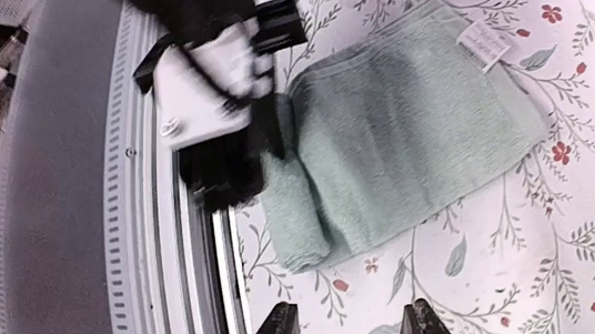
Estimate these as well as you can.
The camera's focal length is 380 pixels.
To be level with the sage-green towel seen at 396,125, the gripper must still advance 17 centimeters.
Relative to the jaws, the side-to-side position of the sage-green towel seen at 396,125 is 3 centimeters to the right.
